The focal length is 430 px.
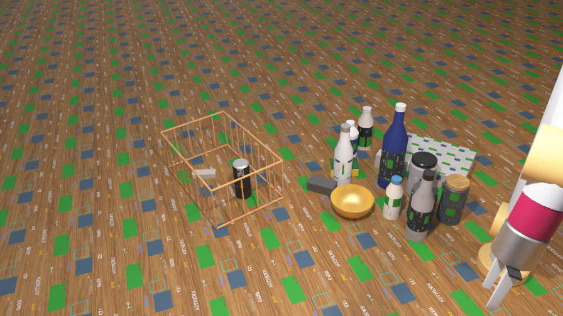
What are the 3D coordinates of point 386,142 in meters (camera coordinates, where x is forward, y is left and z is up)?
(1.327, -0.327, 0.050)

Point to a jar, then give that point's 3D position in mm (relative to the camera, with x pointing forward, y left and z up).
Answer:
[453, 199], at (1217, -490, -117)

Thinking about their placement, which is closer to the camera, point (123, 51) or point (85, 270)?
point (85, 270)

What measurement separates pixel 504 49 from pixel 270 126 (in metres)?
1.496

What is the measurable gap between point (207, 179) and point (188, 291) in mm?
470

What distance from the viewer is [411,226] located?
120.9 centimetres

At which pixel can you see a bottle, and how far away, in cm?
(393, 148), 132.3 cm

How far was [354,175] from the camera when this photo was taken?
1478 millimetres

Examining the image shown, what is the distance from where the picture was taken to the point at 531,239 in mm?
700

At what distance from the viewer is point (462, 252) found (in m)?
1.193

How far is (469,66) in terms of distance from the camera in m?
2.192

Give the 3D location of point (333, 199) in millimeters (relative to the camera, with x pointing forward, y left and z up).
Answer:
(1343, -165, -131)

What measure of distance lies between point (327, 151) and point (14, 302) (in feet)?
3.537

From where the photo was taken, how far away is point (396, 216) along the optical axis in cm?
130.1

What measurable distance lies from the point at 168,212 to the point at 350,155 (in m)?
0.605

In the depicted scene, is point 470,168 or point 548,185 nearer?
point 548,185

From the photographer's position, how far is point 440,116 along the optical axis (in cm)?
179.8

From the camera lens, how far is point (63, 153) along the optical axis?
64.67 inches

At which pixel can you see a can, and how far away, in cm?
(239, 172), 132.9 cm

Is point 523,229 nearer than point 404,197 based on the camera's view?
Yes
